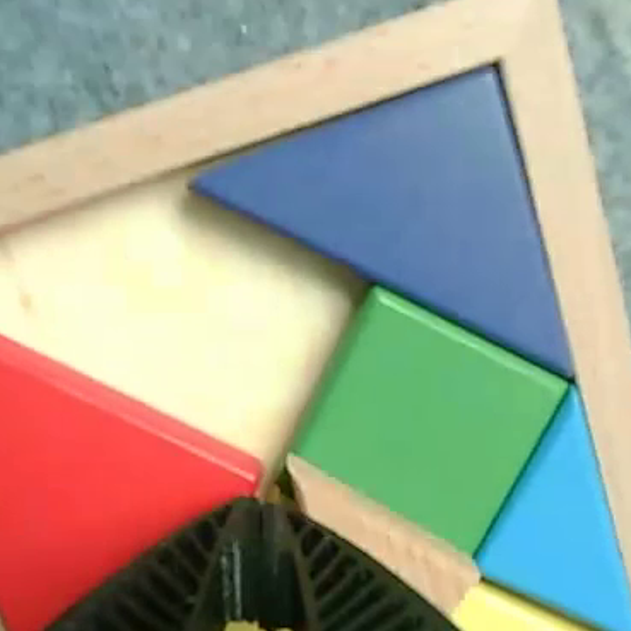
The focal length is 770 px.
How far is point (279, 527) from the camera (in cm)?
11.7
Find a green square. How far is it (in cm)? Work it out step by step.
Position in the image: (428, 418)
Opposite edges: (331, 364), (521, 469)
Size in the image = √((521 − 331)² + (469 − 364)²) = 217 px
Real size ≈ 3.5 cm
Distance = focal length × real size / size in the image = 770 × 3.5 / 217 = 12.4 cm
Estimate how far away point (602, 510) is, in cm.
12.6
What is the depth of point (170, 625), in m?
0.096
